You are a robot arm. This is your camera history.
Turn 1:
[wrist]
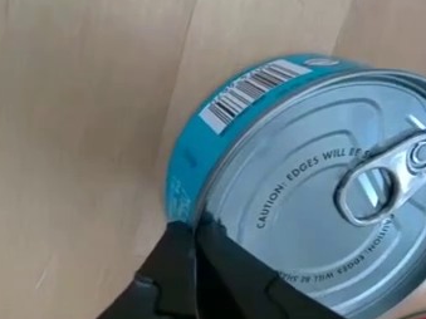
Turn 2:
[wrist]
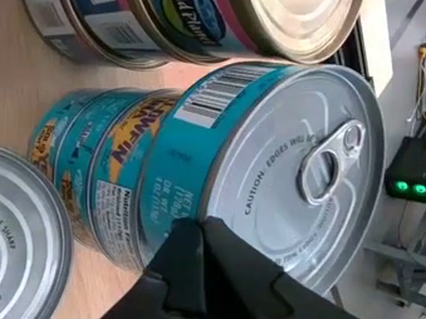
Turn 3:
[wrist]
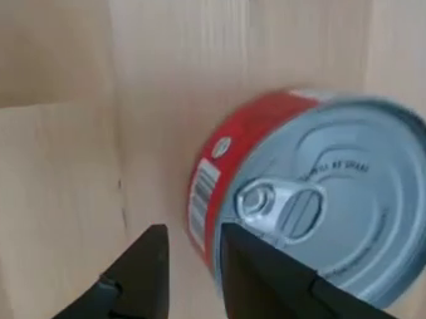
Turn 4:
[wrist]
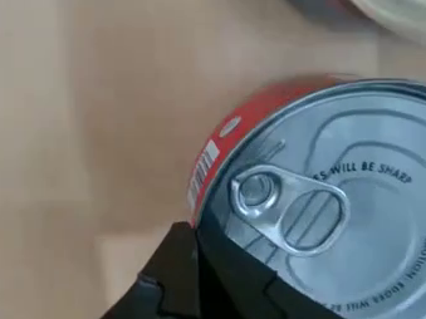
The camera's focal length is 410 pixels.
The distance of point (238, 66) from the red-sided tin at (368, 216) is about 57 millimeters.
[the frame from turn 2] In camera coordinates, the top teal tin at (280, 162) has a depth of 124 millimeters.
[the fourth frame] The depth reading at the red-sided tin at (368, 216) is 118 millimeters.
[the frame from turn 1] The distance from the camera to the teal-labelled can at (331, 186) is 114 millimeters.
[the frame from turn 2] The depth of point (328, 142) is 132 millimeters.
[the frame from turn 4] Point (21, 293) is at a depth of 134 millimeters.
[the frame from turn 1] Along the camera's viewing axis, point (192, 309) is 62 millimeters out.
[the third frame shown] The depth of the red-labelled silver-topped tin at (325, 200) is 137 millimeters.
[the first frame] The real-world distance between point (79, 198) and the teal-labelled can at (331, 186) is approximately 70 millimeters.
